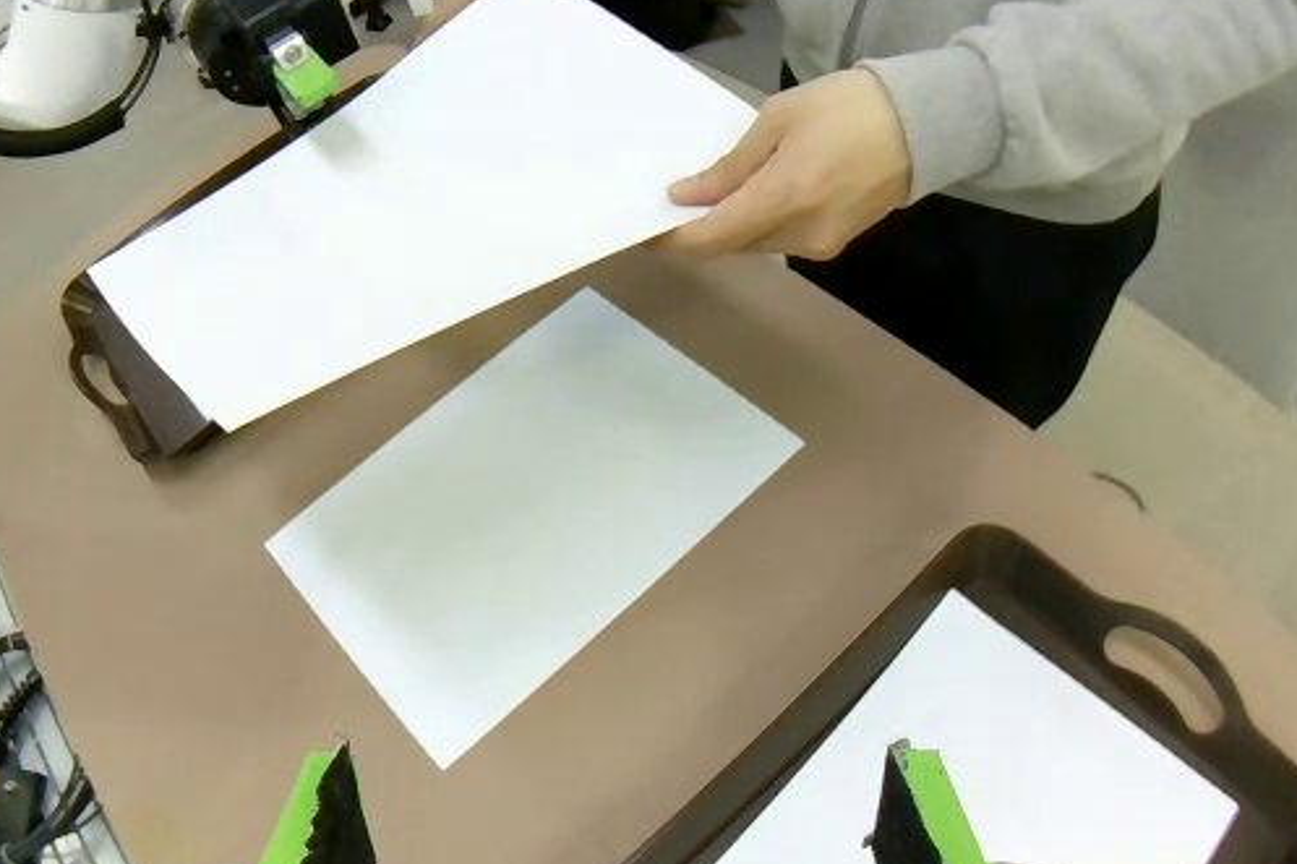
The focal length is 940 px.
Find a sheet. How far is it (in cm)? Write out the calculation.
Position in the image: (541, 497)
Endpoints: (352, 659), (692, 361)
Apparent size = √((692 − 352)² + (659 − 361)²) = 452 px
Real size ≈ 29.3 cm
Depth = focal length × real size ÷ apparent size = 940 × 29.3 ÷ 452 = 60.9 cm
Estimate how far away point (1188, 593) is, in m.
0.486
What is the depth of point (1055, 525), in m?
0.524
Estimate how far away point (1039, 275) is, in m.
0.700
